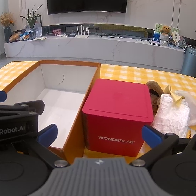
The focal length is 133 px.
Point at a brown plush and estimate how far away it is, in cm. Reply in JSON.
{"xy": [155, 89], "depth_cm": 31.6}
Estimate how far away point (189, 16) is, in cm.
131.7
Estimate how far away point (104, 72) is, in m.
0.560
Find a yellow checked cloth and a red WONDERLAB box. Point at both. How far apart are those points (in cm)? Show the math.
Yellow checked cloth: at (137, 73), depth ≈ 56.0 cm
Red WONDERLAB box: at (116, 116), depth ≈ 19.4 cm
Offset across the image ≈ 18.3 cm
Depth offset = 56.0 − 19.4 = 36.6 cm
Straight-line distance = √(offset across the image² + depth offset²) = √(18.3² + 36.6²) = 40.9 cm
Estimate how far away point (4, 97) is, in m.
0.167
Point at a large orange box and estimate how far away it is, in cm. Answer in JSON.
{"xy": [74, 130], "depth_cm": 18.6}
